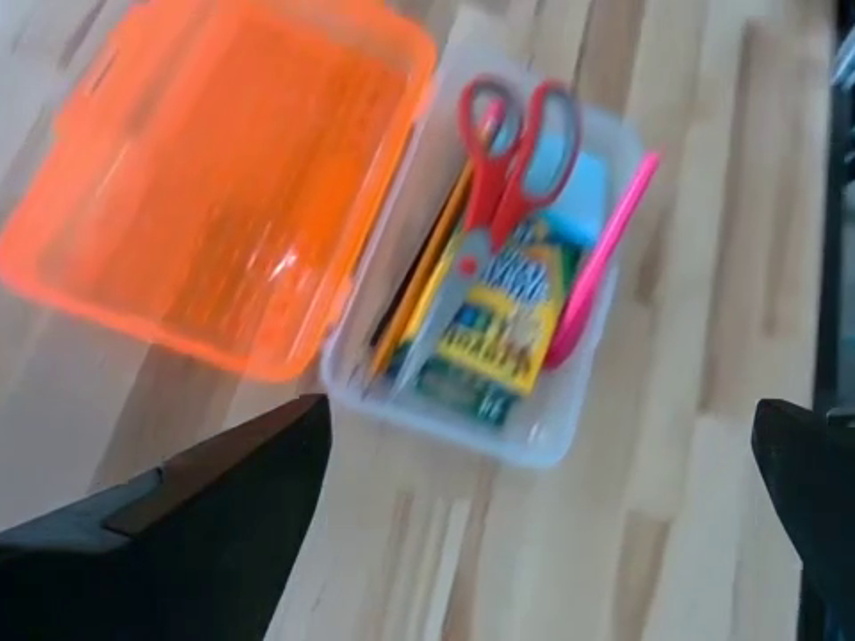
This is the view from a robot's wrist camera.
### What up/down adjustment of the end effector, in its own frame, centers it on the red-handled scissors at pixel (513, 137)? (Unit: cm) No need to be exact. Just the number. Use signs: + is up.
4

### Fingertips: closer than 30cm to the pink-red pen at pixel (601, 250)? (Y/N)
Y.

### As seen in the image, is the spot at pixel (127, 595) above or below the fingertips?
Below.

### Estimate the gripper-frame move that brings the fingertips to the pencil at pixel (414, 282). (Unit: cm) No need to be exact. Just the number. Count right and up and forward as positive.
-6, -3, 20

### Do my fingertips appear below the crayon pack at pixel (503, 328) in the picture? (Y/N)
Y.

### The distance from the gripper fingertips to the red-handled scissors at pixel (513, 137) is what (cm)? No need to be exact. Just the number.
24

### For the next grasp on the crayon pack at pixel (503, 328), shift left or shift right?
left

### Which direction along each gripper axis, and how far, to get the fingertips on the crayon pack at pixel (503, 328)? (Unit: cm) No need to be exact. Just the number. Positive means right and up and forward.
-1, -5, 19

